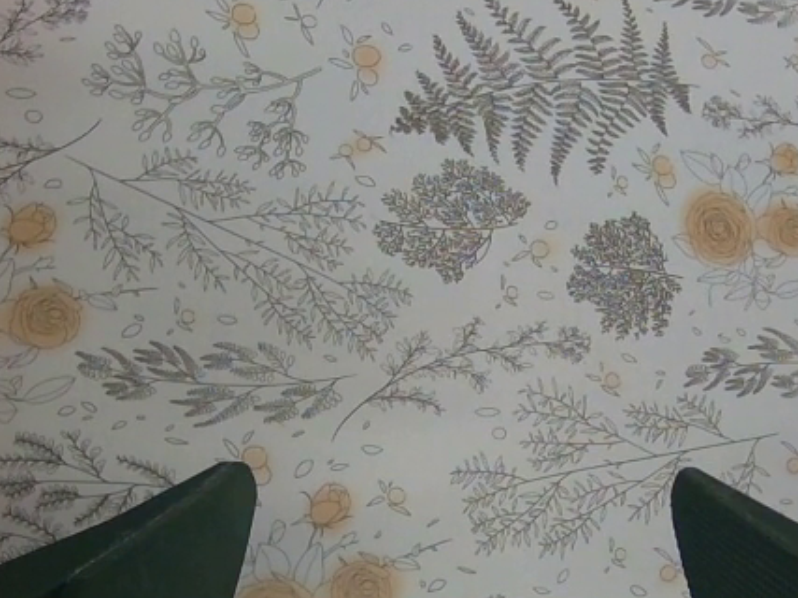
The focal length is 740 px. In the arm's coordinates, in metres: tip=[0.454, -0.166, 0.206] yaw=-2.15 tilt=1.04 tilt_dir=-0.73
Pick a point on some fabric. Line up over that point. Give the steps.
Fabric: pixel (471, 236)
Going straight down, the gripper lands at: (361, 491)
Gap right in the picture ≈ 0.049 m
Gap up in the picture ≈ 0.119 m
Picture right, in the arm's axes = (cos(yaw), sin(yaw)) = (cos(-2.15), sin(-2.15)) = (-0.547, -0.837)
Picture up, in the arm's axes = (-sin(yaw), cos(yaw)) = (0.837, -0.547)
Move = gap right · picture right + gap up · picture up = 0.049 · (-0.547, -0.837) + 0.119 · (0.837, -0.547) = (0.073, -0.106) m
New position = tip + move = (0.454, -0.166) + (0.073, -0.106) = (0.527, -0.272) m
Distance to move = √(0.073² + (-0.106)²) = 0.129 m
Lined up already (within 0.02 m)? 0.129 ≥ 0.02, so no
